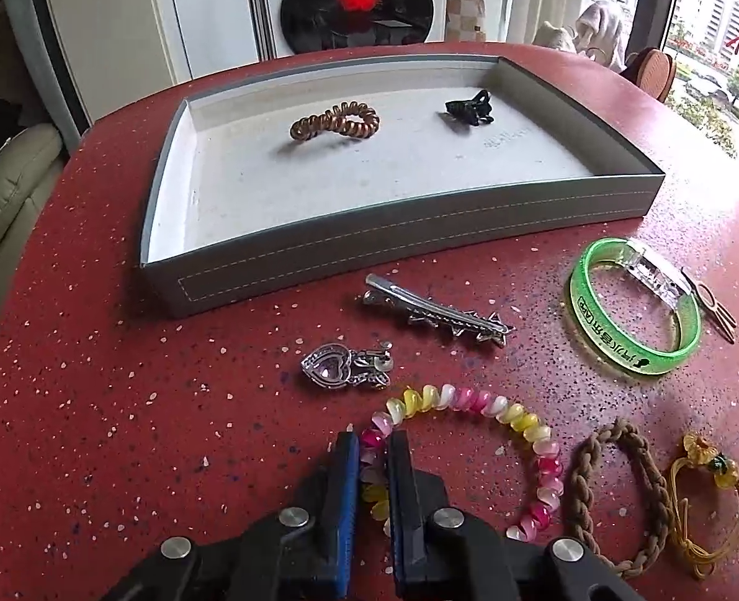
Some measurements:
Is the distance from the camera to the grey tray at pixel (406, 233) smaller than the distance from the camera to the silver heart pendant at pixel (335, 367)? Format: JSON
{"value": false}
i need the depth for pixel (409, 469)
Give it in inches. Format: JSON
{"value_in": 3.7}
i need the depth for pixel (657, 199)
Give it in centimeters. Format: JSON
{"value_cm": 22.1}
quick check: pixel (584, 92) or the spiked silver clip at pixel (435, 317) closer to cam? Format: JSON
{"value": "spiked silver clip at pixel (435, 317)"}
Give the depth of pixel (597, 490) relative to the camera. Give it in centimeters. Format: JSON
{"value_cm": 10.9}
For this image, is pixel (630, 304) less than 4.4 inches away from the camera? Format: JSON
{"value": false}
